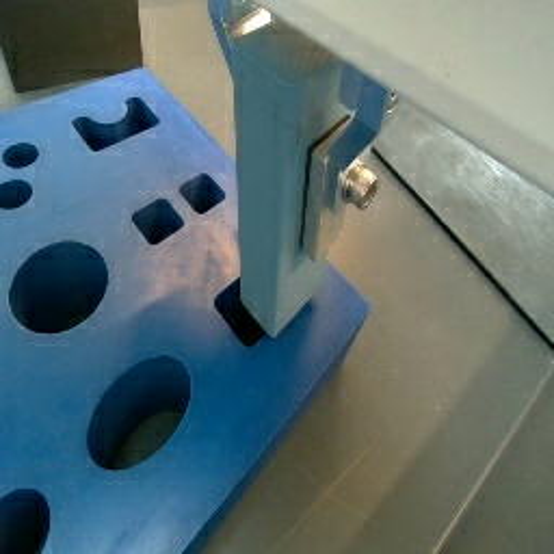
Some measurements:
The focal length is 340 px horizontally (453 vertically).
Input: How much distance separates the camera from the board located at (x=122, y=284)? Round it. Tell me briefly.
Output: 17 cm from the camera.
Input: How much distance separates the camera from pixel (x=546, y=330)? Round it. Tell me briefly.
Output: Close to 27 cm.
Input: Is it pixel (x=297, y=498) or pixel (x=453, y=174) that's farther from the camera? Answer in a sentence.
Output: Pixel (x=453, y=174) is the farther one.
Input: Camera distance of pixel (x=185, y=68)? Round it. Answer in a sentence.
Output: I'd say 38 cm.
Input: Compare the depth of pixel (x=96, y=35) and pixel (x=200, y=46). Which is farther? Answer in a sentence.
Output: It would be pixel (x=200, y=46).
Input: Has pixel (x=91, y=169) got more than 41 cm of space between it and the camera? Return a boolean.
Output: False
